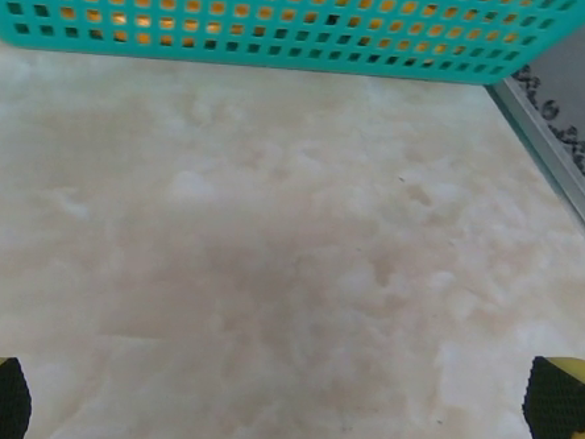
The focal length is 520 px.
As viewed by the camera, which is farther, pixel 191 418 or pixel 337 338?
pixel 337 338

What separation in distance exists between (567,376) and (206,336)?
135mm

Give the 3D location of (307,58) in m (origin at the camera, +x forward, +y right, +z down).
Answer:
(0.264, 0.008, -0.083)

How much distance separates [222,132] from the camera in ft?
0.802

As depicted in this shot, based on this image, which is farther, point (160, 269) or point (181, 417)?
point (160, 269)

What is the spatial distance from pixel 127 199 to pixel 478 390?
16.2cm

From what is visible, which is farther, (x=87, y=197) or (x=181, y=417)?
(x=87, y=197)

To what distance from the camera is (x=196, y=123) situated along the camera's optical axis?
0.800ft

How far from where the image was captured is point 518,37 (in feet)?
0.839

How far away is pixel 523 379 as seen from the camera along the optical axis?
8.53 inches

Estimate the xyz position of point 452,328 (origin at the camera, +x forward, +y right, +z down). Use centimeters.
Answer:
(22.1, 6.7, 4.5)

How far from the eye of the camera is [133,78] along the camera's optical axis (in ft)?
0.817

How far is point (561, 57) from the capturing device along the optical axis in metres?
0.350

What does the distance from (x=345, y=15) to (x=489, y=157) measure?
0.111 m

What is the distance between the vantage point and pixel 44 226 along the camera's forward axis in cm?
20.1

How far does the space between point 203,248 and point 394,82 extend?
0.151 metres

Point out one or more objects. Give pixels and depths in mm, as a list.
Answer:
- teal basket (250, 0): 217 mm

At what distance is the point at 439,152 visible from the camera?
0.271 m
